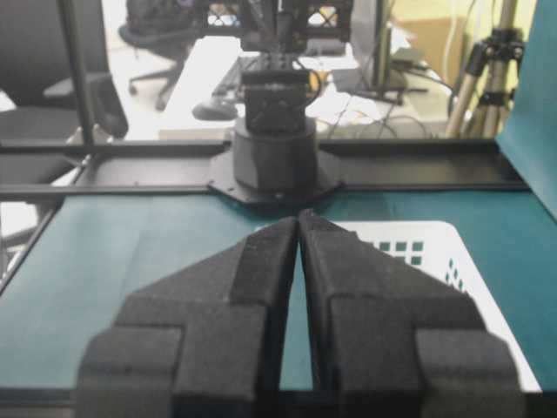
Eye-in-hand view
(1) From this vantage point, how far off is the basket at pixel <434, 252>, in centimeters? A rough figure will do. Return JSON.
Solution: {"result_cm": 56}
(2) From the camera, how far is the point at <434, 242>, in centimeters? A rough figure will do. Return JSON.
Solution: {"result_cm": 55}
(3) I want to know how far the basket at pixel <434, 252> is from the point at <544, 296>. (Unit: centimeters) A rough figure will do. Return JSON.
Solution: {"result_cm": 15}
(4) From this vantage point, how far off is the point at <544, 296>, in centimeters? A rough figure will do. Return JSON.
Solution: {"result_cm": 61}
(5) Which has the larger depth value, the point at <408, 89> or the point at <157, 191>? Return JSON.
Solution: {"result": "point at <408, 89>"}
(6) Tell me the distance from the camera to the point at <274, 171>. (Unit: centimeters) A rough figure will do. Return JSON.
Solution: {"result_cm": 74}
